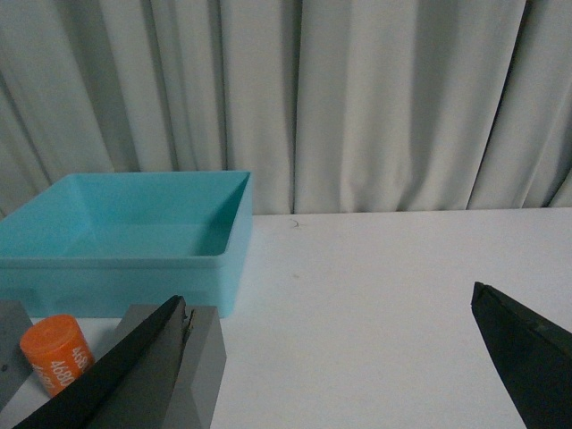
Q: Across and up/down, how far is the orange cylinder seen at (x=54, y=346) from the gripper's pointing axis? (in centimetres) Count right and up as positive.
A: [-21.8, -19.0]
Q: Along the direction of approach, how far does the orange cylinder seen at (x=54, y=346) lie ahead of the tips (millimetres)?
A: 142
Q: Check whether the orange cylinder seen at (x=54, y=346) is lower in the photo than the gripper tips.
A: yes
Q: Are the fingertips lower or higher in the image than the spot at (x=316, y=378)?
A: higher
